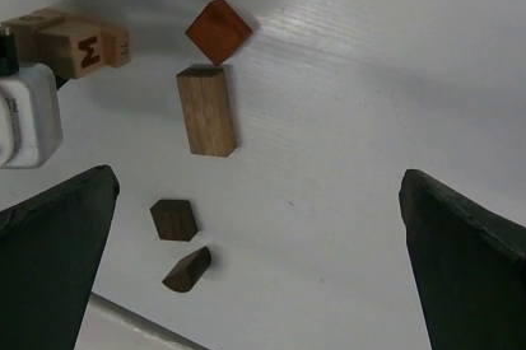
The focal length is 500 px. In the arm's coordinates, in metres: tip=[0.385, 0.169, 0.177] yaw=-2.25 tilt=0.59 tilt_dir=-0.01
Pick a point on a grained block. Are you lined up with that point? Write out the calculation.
Grained block: pixel (203, 85)
Spot straight below the gripper: (376, 39)
Offset right in the image ≈ -0.108 m
Offset up in the image ≈ -0.038 m
Image right, in the arm's axes = (cos(yaw), sin(yaw)) = (cos(-2.25), sin(-2.25)) = (-0.628, -0.778)
Image up, in the arm's axes = (-sin(yaw), cos(yaw)) = (0.778, -0.628)
Move = offset right × image right + offset up × image up = -0.108 × (-0.628, -0.778) + (-0.038) × (0.778, -0.628) = (0.038, 0.108) m
Goal = tip + move = (0.385, 0.169) + (0.038, 0.108) = (0.423, 0.277) m
Length of the move = √(0.038² + 0.108²) = 0.114 m
Lined up (within 0.02 m)? 0.114 ≥ 0.02, so no
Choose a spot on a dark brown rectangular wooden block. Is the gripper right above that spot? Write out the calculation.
Dark brown rectangular wooden block: pixel (175, 220)
Spot straight below the gripper: (376, 39)
Offset right in the image ≈ -0.143 m
Offset up in the image ≈ -0.156 m
Image right, in the arm's axes = (cos(yaw), sin(yaw)) = (cos(-2.25), sin(-2.25)) = (-0.628, -0.778)
Image up, in the arm's axes = (-sin(yaw), cos(yaw)) = (0.778, -0.628)
Move = offset right × image right + offset up × image up = -0.143 × (-0.628, -0.778) + (-0.156) × (0.778, -0.628) = (-0.032, 0.209) m
Goal = tip + move = (0.385, 0.169) + (-0.032, 0.209) = (0.353, 0.378) m
Length of the move = √((-0.032)² + 0.209²) = 0.211 m
Lined up (within 0.02 m)? 0.211 ≥ 0.02, so no
